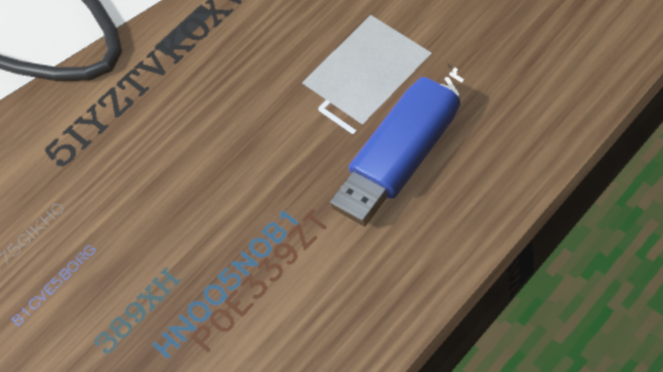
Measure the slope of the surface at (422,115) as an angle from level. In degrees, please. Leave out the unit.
1
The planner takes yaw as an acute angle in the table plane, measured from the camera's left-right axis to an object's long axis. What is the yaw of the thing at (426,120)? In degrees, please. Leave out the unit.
54
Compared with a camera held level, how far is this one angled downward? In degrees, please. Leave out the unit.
59
